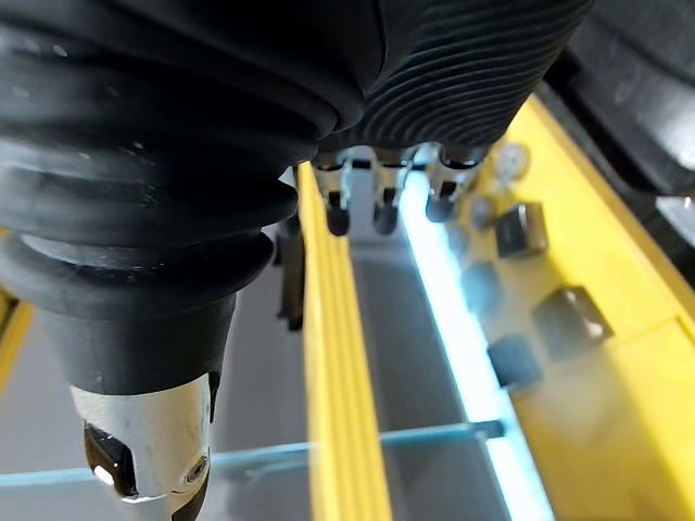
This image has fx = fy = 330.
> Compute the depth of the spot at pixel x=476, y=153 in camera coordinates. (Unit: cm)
It's 10.9 centimetres away.
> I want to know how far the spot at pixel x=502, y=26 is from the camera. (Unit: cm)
I'd estimate 6.1 centimetres.
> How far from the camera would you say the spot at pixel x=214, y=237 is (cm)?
6.1 centimetres from the camera.
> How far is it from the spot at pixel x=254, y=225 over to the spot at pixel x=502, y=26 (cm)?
Just about 6.0 centimetres.
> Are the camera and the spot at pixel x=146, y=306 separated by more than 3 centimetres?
yes
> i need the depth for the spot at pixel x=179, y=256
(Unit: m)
It's roughly 0.063 metres from the lens.
